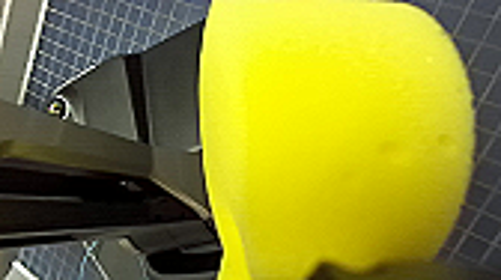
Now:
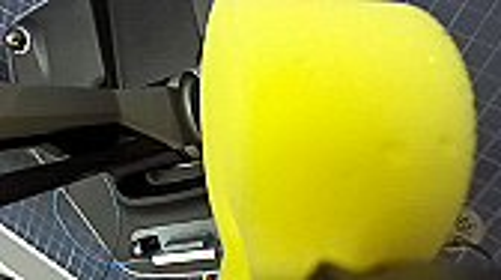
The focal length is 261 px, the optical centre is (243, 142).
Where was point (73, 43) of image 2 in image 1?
[109, 110]
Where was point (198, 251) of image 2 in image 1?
out of view
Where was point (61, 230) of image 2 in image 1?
out of view
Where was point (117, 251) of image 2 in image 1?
out of view
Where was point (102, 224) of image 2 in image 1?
out of view
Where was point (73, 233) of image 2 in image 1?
out of view
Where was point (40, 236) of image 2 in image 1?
out of view
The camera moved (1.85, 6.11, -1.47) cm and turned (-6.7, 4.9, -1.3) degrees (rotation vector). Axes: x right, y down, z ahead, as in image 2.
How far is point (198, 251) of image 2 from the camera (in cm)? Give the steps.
In image 1: out of view, so can't triangulate
Estimated depth: about 38.8 cm
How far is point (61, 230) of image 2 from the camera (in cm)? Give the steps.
In image 1: out of view, so can't triangulate
Estimated depth: about 90.5 cm
